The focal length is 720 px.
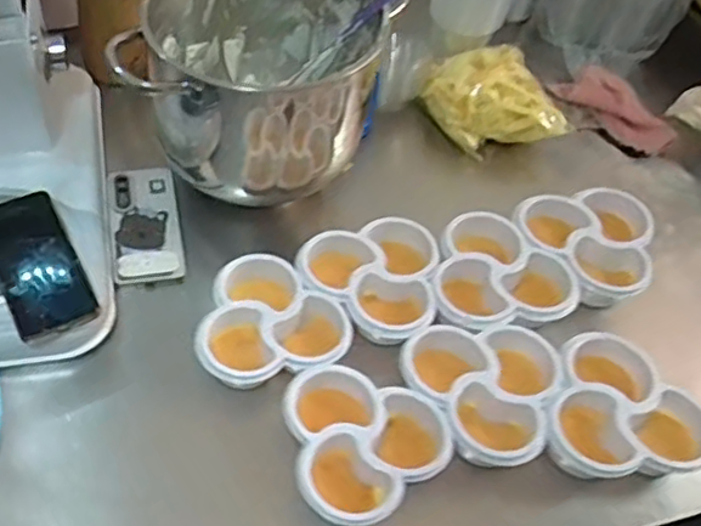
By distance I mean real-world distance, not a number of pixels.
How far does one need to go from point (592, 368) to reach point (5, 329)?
55.8 centimetres

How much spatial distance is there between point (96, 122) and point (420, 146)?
16.04 inches

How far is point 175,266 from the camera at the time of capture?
726 mm

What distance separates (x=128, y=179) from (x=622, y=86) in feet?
1.949

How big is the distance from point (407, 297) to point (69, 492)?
1.204ft

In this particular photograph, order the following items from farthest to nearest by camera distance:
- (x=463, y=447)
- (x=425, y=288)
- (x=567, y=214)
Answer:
1. (x=567, y=214)
2. (x=425, y=288)
3. (x=463, y=447)

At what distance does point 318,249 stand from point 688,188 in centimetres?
44.7

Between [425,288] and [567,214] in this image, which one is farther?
[567,214]

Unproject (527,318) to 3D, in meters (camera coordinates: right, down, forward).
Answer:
(0.161, 0.055, 0.724)

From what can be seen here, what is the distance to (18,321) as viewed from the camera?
612mm

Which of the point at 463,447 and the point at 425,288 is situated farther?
the point at 425,288

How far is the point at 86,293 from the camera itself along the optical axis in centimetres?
65.0

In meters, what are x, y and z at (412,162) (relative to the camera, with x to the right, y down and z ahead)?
(0.072, -0.129, 0.979)

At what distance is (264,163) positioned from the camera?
73.1 cm

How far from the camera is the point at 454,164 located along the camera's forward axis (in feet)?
3.078

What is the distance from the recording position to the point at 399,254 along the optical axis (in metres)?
0.772

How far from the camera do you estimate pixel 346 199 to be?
41.84 inches

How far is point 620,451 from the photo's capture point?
66.3 cm

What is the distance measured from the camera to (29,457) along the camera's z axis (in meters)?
0.596

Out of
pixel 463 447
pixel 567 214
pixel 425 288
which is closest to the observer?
pixel 463 447

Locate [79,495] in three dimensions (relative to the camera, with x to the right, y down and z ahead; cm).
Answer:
(-23.6, 20.2, 58.6)

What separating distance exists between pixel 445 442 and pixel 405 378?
0.221 feet
